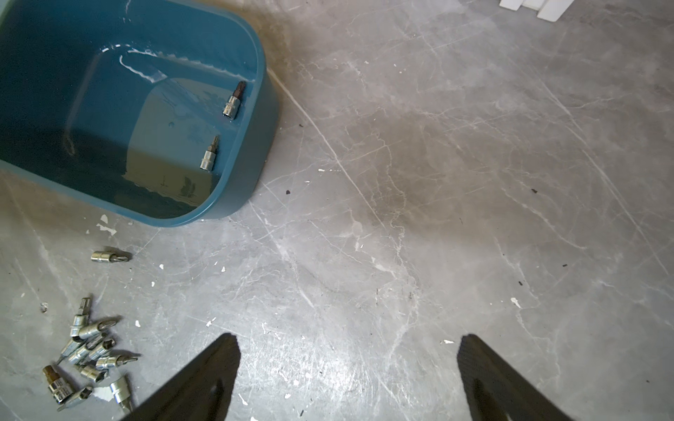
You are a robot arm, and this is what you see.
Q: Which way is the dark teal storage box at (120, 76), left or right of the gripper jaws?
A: left
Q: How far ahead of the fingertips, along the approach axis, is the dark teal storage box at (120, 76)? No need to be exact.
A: 23 centimeters
